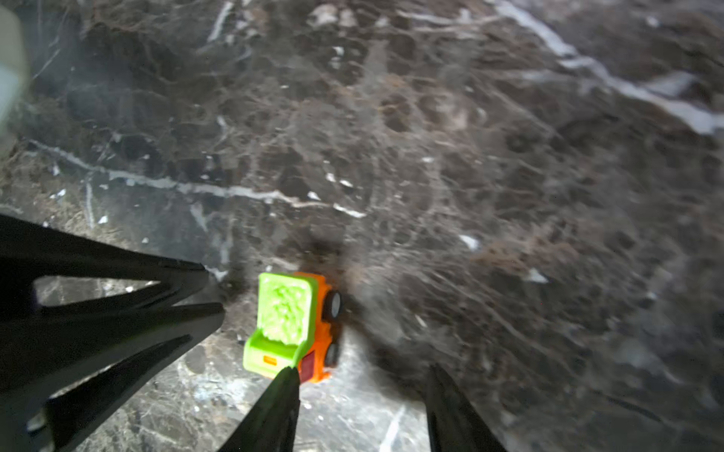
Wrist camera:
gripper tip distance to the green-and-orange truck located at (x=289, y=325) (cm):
3
